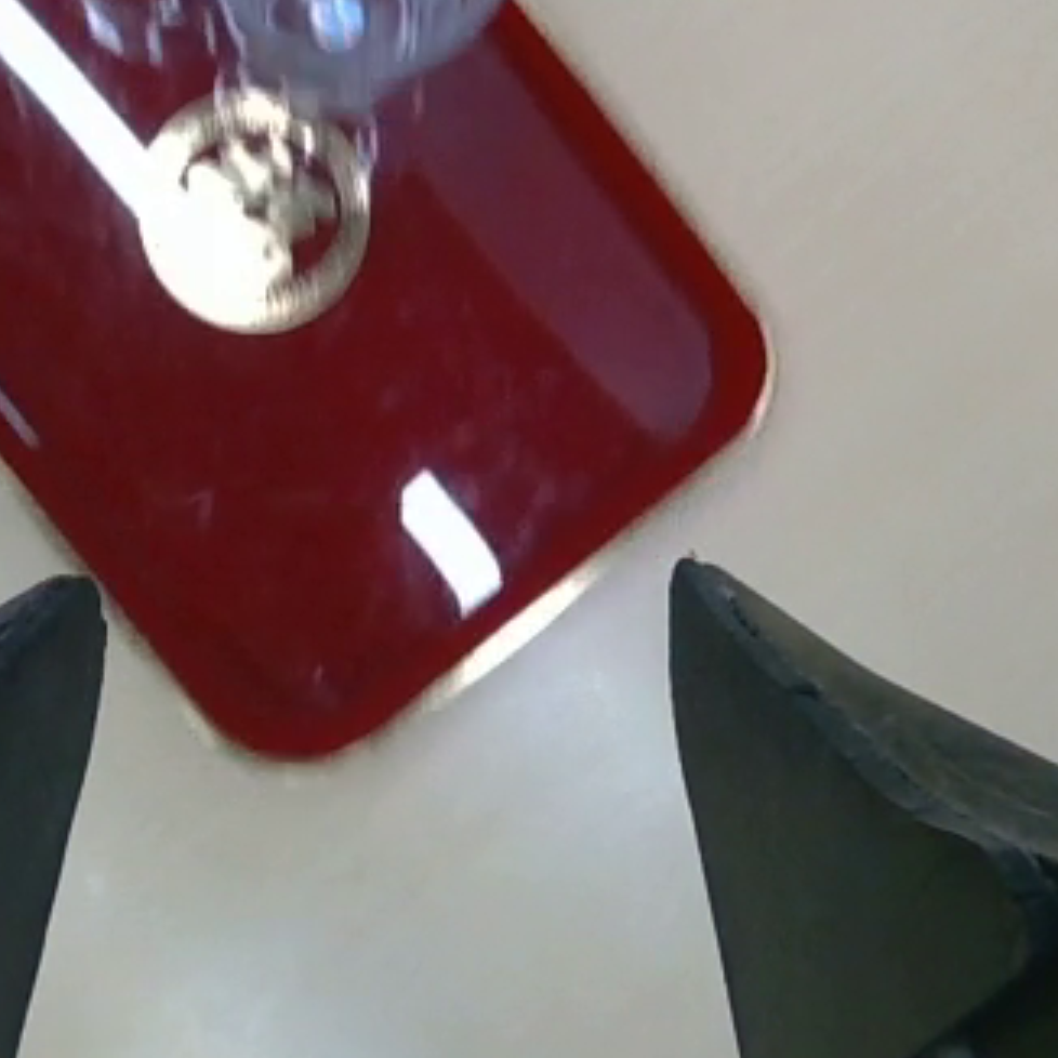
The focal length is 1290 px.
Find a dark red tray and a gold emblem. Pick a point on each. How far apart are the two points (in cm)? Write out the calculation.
Dark red tray: at (339, 507), depth ~ 31.3 cm
Gold emblem: at (261, 215), depth ~ 31.1 cm
Gap across the image ~ 7.3 cm
Depth gap = 31.3 - 31.1 = 0.2 cm
Distance = sqrt(gap across the image**2 + depth gap**2) = sqrt(7.3**2 + 0.2**2) = 7.3 cm
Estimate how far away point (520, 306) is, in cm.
31.9
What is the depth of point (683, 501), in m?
0.327
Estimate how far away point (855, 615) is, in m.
0.334
